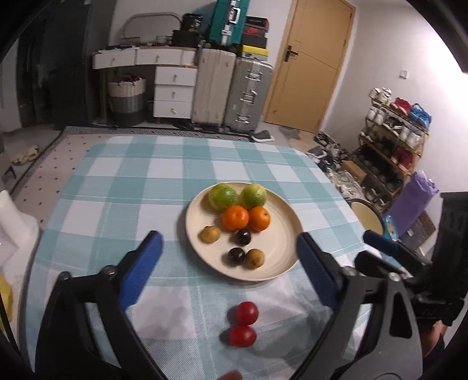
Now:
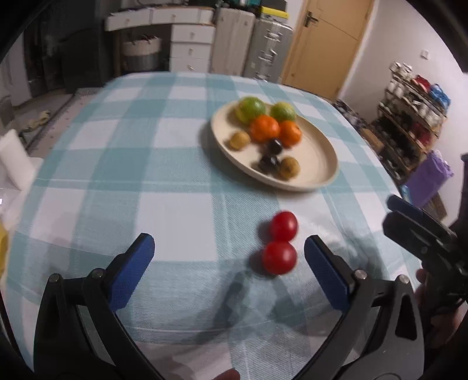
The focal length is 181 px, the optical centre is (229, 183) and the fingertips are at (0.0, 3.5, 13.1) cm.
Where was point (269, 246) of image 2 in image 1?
[235, 328]
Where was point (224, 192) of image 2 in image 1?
[198, 284]
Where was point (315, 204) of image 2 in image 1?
[279, 285]
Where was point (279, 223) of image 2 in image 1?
[243, 311]
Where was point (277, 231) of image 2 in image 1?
[241, 318]
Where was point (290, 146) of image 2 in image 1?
[259, 231]
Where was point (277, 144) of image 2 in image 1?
[245, 235]
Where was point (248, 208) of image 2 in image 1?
[219, 296]
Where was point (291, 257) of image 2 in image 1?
[252, 337]
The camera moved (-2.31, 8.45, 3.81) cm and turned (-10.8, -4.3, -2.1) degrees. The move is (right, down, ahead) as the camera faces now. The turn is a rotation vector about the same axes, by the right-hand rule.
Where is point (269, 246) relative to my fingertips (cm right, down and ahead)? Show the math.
Match in image 1: (235, 328)
Lens distortion: too large to triangulate
Estimated depth: about 15.1 cm
Right of the camera: about 3.6 cm
Down from the camera: about 5.6 cm
Offset = (right, down, depth) - fingertips = (3.6, 5.6, 15.1) - (0.0, 3.5, 13.1) = (3.6, 2.1, 2.0) cm
Between the fingers? no
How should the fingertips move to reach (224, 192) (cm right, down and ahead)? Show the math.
Match in image 1: (198, 284)
Lens distortion: too large to triangulate
Estimated depth: about 20.4 cm
Right of the camera = (x - centre x) * depth / focal length = (224 - 229) * 20.4 / 181 = -0.6 cm
Down from the camera = (y - centre y) * depth / focal length = (192 - 183) * 20.4 / 181 = 1.0 cm
Offset = (right, down, depth) - fingertips = (-0.6, 1.0, 20.4) - (0.0, 3.5, 13.1) = (-0.6, -2.5, 7.3) cm
Between the fingers? no
